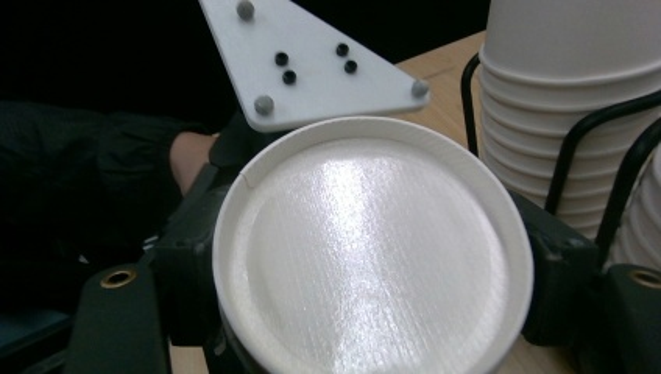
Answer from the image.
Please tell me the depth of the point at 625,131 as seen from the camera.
The depth is 15.5 centimetres.
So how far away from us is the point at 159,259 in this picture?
Maybe 6.8 centimetres.
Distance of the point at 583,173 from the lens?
It's about 17.4 centimetres away.
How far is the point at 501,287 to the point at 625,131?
Straight line: 14.1 centimetres.
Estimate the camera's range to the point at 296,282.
Its depth is about 7.0 centimetres.
